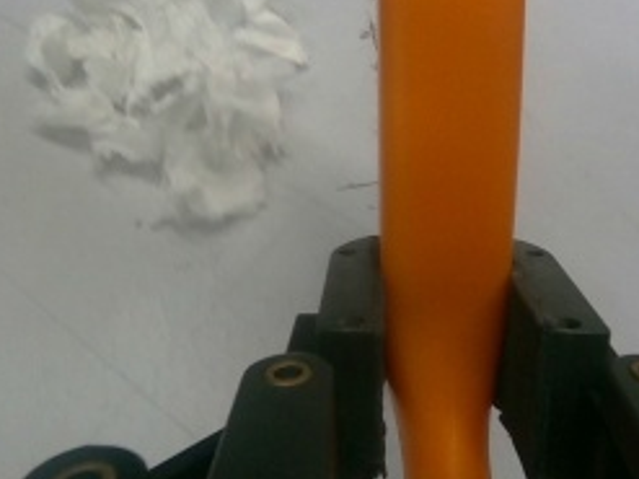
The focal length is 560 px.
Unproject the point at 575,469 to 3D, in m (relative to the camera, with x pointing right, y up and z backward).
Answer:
(0.036, -0.032, -0.074)

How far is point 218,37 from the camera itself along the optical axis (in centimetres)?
27.7

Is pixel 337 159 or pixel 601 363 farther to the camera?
pixel 337 159

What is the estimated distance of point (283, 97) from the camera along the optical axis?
0.252m

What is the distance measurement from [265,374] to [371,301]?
0.020 meters

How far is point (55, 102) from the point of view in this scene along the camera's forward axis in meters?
0.270

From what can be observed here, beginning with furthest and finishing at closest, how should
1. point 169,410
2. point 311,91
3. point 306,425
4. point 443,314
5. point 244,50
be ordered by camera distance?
point 244,50
point 311,91
point 169,410
point 443,314
point 306,425

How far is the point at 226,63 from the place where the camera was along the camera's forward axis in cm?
26.8

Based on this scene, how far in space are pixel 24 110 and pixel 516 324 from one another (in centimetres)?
25.8

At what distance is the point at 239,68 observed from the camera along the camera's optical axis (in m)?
0.265

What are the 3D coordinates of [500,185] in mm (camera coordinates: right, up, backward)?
(28, 8, -84)

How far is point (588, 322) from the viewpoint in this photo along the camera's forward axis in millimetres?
73

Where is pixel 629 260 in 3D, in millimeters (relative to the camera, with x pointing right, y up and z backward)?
(110, -7, -188)

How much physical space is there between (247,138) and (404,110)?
16.6cm

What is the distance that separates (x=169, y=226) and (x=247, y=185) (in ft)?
0.110

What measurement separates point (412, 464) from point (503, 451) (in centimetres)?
8.3

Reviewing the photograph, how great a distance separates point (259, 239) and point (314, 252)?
0.071 feet

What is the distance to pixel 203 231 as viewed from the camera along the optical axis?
22.0cm

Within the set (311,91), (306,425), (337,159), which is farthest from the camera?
(311,91)

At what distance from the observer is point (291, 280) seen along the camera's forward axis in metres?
0.203

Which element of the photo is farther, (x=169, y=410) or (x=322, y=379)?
(x=169, y=410)

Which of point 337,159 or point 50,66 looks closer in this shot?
point 337,159

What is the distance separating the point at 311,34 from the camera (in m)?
0.270
